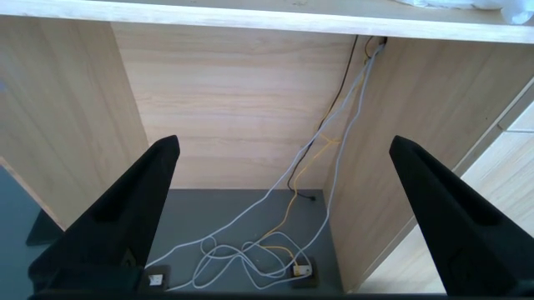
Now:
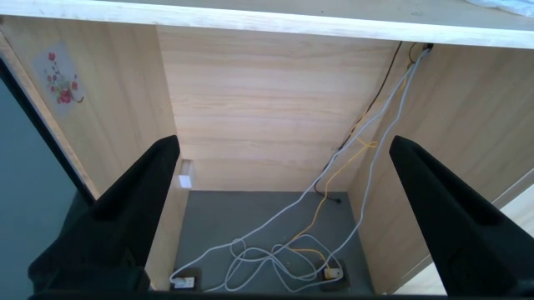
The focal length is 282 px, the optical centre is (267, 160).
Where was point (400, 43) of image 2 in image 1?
[356, 39]
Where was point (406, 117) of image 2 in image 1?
[366, 113]
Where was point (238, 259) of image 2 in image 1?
[207, 256]
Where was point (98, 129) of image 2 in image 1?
[28, 123]
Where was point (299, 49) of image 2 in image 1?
[256, 46]
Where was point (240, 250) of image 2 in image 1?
[210, 247]
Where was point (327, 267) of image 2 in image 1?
[295, 263]
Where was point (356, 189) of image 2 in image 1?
[328, 186]
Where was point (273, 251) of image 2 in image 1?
[243, 248]
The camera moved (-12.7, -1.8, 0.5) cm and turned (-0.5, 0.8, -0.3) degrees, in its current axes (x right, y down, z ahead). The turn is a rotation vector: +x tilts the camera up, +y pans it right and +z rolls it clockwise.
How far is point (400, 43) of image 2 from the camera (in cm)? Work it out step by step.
Same point in image 1: (356, 39)
Lens distortion: small
Without the rotation = (356, 39) rotated by (0.5, -0.8, 0.3) degrees = (353, 37)
Shift in x = 353 − 400 = -47 px
Pixels from centre = 353 − 267 = 86 px
Depth = (focal length × move right − pixels from centre × move ahead) / shift = (282 × (-12.7) − 86 × 0.5) / (-47) = (-3581.4 − 43) / (-47) = -3624.4 / (-47) = 77.1 cm
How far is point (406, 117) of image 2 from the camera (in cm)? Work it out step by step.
Same point in image 1: (366, 113)
Lens distortion: small
Without the rotation = (366, 113) rotated by (0.5, -0.8, 0.3) degrees = (362, 111)
Shift in x = 362 − 406 = -44 px
Pixels from centre = 362 − 267 = 95 px
Depth = (focal length × move right − pixels from centre × move ahead) / shift = (282 × (-12.7) − 95 × 0.5) / (-44) = (-3581.4 − 47.5) / (-44) = -3628.9 / (-44) = 82.5 cm
